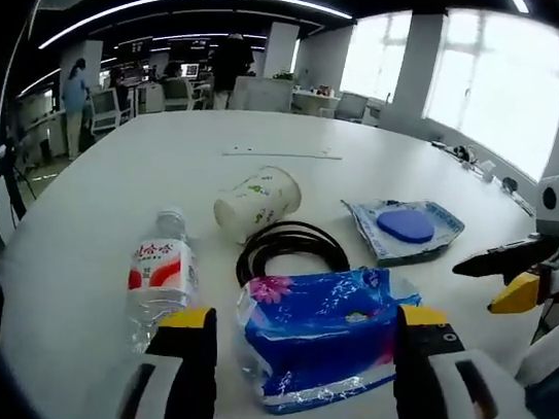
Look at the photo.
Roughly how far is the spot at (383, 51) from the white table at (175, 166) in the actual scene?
402.5 centimeters.
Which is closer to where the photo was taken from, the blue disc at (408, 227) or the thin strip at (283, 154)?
The blue disc.
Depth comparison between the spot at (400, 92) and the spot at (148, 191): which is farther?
The spot at (400, 92).
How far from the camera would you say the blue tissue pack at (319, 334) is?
12.5 centimeters.
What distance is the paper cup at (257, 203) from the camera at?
21.9 centimeters.
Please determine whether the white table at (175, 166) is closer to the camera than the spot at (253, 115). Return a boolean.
True
